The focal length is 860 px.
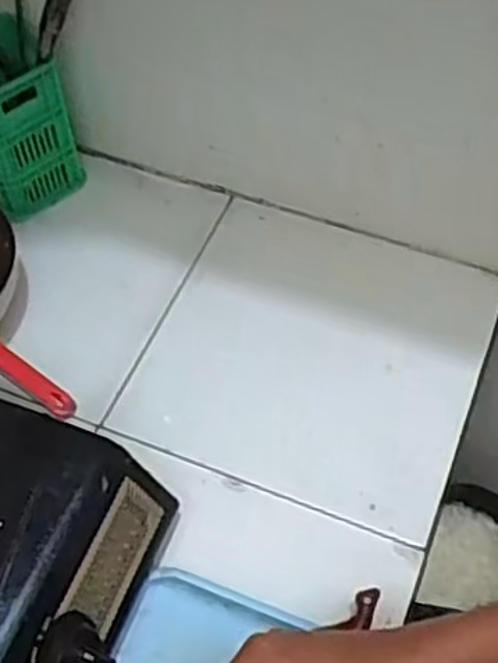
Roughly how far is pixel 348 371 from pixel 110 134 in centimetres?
34.8

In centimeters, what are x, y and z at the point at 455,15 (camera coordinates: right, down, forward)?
(15.7, -23.9, 64.1)

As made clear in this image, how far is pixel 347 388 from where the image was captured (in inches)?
30.27

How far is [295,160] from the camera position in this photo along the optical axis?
83.0cm

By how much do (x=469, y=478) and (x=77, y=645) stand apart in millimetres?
680

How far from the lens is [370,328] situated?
0.796 metres

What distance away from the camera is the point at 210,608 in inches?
26.02

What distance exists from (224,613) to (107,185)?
460 mm

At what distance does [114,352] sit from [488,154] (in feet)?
1.256

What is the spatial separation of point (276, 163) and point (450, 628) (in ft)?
1.694

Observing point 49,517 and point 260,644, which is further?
point 49,517

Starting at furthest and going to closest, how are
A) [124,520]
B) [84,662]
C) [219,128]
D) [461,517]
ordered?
[461,517] > [219,128] > [124,520] > [84,662]

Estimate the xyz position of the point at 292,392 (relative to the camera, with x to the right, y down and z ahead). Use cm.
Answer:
(3.9, 5.5, 76.6)

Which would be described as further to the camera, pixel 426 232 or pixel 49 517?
pixel 426 232

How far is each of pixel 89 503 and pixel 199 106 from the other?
15.81 inches

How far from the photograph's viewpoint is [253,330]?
0.786 m

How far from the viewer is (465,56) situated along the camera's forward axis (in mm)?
665

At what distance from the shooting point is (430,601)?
1053mm

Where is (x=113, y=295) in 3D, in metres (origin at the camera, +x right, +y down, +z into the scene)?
(-0.129, -0.034, 0.811)

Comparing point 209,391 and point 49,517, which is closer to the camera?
point 49,517

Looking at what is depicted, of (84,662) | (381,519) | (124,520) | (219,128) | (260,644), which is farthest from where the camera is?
(219,128)

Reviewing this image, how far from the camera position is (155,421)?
74.7cm

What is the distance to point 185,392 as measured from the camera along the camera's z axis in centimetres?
75.8
